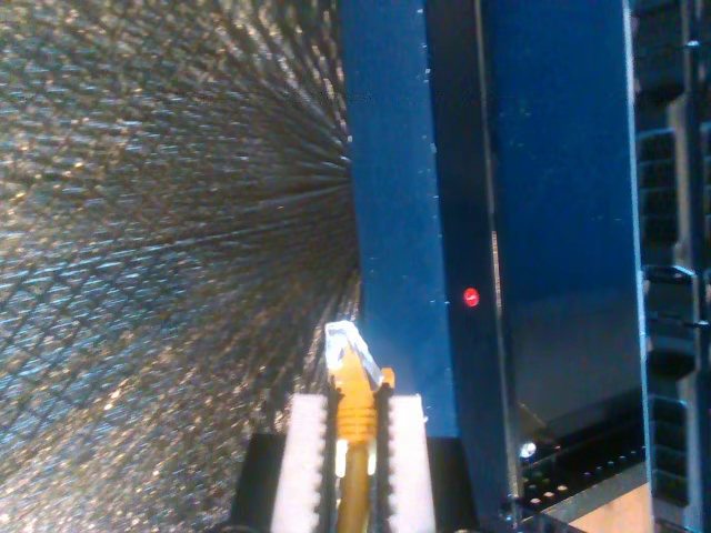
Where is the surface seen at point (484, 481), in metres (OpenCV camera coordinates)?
(0.072, 0.129, 0.405)

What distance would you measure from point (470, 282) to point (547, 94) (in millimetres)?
141

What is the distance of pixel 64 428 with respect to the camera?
0.835 feet

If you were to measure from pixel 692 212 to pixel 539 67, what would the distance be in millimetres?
200

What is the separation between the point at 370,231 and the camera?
0.38m

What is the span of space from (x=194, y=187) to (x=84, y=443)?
10.9 cm

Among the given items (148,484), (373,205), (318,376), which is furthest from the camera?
(373,205)

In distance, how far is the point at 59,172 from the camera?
0.829ft

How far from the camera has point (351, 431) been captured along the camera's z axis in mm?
132

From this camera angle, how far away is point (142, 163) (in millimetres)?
270

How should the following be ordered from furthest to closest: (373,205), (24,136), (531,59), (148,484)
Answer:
(531,59)
(373,205)
(148,484)
(24,136)

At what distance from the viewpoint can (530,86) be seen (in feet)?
1.41

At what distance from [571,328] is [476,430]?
117 mm

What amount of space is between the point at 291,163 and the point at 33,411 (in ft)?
0.48

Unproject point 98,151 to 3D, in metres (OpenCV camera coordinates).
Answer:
(-0.101, -0.043, 0.260)

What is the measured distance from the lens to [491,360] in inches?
15.23

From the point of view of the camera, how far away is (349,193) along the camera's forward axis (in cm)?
32.8

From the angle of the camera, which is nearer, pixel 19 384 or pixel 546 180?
pixel 19 384

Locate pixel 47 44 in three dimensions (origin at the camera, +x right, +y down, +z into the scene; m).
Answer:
(-0.115, -0.080, 0.248)

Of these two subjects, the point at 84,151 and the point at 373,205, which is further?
the point at 373,205

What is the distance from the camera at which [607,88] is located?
1.541ft

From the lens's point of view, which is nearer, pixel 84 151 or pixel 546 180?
pixel 84 151

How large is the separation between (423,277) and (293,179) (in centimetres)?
12.3
